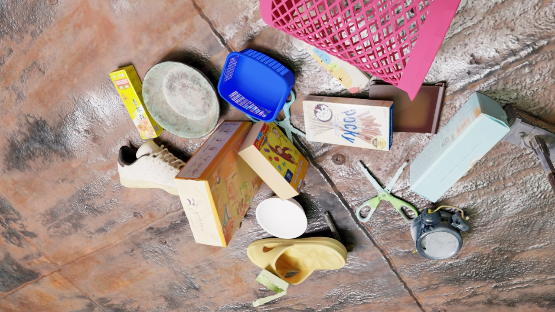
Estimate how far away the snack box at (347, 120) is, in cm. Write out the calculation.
Opposite edges: (303, 118), (393, 125)
Physical size ≈ 15.1 cm
Apparent size = sqrt((393 - 303)^2 + (125 - 118)^2) = 90 px
Focal length ≈ 400 px
Distance from the camera = focal length * physical size / apparent size = 400 * 15.1 / 90 = 67.1 cm
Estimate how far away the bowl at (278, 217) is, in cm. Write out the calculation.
Opposite edges: (255, 217), (306, 217)
Physical size ≈ 10.7 cm
Apparent size = 306 - 255 = 51 px
Distance from the camera = focal length * physical size / apparent size = 400 * 10.7 / 51 = 83.9 cm
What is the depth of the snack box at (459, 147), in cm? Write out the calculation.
Opposite edges: (412, 191), (499, 104)
Physical size ≈ 19.5 cm
Apparent size = sqrt((499 - 412)^2 + (191 - 104)^2) = 123 px
Distance from the camera = focal length * physical size / apparent size = 400 * 19.5 / 123 = 63.4 cm
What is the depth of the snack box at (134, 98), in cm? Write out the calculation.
Opposite edges: (119, 67), (154, 138)
Physical size ≈ 15.6 cm
Apparent size = sqrt((154 - 119)^2 + (138 - 67)^2) = 79 px
Distance from the camera = focal length * physical size / apparent size = 400 * 15.6 / 79 = 79.0 cm
